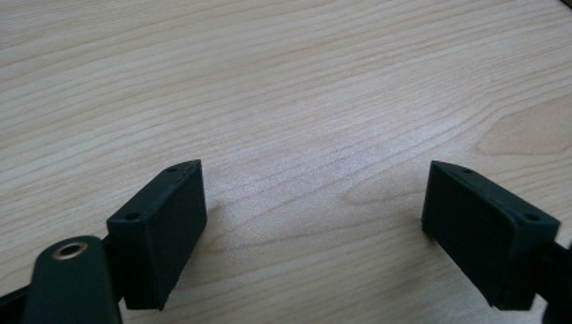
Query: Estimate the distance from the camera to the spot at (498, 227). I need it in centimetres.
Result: approx. 6.3 centimeters
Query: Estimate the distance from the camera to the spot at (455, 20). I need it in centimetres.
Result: approx. 15.7 centimeters
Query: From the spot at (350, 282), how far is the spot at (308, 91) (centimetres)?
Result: approx. 8.2 centimeters
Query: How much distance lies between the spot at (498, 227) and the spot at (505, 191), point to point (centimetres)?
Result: approx. 1.2 centimeters
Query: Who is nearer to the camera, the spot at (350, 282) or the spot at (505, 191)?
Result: the spot at (505, 191)
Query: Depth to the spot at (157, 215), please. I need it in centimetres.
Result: approx. 6.4 centimeters
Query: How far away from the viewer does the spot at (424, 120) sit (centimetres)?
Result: approx. 12.6 centimeters
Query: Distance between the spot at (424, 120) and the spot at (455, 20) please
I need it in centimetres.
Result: approx. 7.4 centimeters
